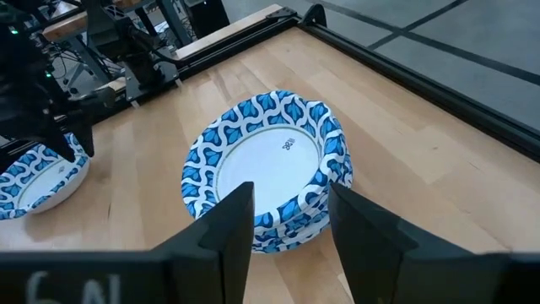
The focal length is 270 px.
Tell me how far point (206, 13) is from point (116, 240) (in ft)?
7.02

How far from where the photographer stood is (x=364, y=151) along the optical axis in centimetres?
35.1

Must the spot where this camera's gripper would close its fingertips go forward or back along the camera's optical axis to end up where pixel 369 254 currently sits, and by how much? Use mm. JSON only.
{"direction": "back", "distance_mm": 35}

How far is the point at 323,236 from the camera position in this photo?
0.954 ft

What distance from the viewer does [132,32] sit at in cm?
53.9

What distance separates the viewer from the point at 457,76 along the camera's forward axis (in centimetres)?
168.0

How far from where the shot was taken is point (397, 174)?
0.32m

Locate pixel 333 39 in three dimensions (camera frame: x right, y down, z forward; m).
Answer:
(0.130, -0.224, 0.543)

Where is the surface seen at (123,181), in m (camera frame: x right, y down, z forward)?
(-0.241, 0.052, 0.447)

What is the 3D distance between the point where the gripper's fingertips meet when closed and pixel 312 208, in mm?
109

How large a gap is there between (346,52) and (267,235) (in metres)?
0.42

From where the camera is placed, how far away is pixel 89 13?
504 mm

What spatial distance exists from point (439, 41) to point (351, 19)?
2.905ft

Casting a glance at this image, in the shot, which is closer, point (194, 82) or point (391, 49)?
point (194, 82)

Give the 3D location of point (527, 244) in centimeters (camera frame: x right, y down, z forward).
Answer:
(22.5, 8.2, 23.3)

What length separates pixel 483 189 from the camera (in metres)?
0.27

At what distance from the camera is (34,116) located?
346 millimetres

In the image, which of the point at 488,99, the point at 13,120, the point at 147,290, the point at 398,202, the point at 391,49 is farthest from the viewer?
the point at 391,49

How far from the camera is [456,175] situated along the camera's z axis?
0.29 m

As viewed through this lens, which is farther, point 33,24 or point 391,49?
point 391,49

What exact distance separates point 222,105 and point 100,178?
250mm

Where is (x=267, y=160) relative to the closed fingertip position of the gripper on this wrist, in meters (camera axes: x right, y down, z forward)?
(-0.012, -0.008, 0.198)

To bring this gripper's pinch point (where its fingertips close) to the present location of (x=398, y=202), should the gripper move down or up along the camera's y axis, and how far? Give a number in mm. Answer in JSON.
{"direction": "down", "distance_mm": 37}

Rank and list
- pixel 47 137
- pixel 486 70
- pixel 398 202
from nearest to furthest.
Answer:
1. pixel 398 202
2. pixel 47 137
3. pixel 486 70

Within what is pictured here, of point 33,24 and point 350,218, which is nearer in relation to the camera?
point 350,218

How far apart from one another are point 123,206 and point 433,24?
8.425ft

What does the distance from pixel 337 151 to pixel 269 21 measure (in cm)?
56.4
